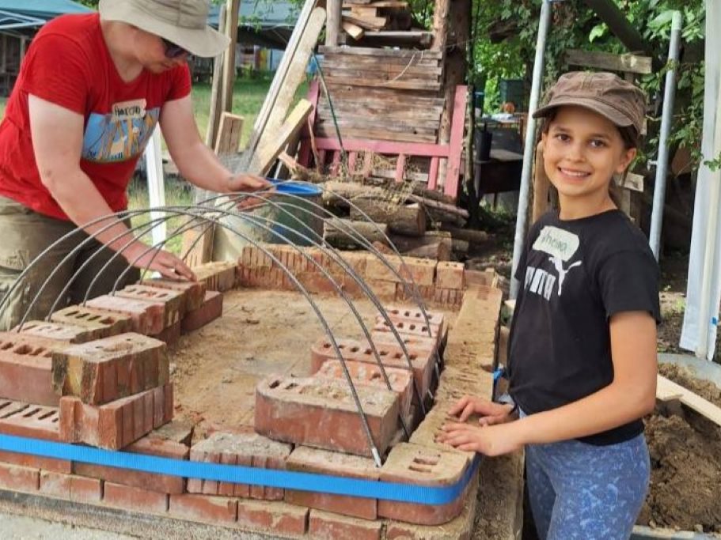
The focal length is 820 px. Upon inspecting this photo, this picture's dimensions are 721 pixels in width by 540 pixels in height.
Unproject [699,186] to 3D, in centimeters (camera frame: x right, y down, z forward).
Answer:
(223, -55, 541)

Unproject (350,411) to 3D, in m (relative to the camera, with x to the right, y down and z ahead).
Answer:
(-0.02, 0.34, 1.98)

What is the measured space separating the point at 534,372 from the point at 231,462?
2.78ft

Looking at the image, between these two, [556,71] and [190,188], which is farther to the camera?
[190,188]

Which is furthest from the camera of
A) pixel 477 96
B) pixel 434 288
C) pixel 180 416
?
pixel 477 96

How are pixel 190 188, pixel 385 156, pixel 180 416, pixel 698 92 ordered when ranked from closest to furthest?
pixel 180 416 → pixel 698 92 → pixel 385 156 → pixel 190 188

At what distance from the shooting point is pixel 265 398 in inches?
81.5

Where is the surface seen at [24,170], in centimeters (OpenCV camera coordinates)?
(-127, -38, 313)

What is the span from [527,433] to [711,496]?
1.69 metres

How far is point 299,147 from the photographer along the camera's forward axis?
8717mm

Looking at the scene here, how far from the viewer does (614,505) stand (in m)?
2.18

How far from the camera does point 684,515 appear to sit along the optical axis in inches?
127

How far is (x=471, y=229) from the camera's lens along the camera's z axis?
371 inches

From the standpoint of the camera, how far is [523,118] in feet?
35.3

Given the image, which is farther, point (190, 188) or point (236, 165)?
point (190, 188)

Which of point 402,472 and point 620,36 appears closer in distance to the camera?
point 402,472

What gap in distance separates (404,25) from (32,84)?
691cm

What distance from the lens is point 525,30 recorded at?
869 cm

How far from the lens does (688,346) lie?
565 cm

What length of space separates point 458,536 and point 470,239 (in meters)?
6.74

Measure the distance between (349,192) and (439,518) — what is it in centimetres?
541

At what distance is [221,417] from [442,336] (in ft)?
2.90

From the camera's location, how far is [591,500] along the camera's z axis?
7.17ft
